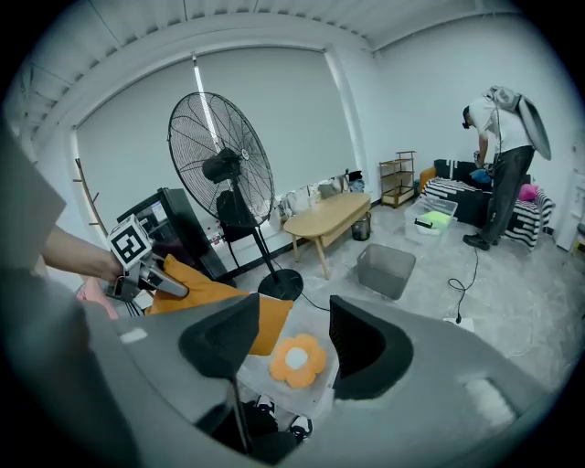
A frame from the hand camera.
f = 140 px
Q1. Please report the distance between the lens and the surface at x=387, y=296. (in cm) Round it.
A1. It's 77 cm away.

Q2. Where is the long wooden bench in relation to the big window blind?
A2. The wooden bench is in front of the window blind.

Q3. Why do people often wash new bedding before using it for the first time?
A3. Washing it removes dust and leftover chemicals from manufacturing and makes it feel softer.

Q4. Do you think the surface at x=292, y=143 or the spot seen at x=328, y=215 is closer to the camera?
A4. The spot seen at x=328, y=215 is the nearer one.

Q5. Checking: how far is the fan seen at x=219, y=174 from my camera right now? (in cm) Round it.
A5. 67 cm or so.

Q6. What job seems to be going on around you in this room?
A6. Someone seems to be tidying soft items such as cushions into plastic bins.

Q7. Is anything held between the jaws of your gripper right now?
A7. No, nothing seems to be held.

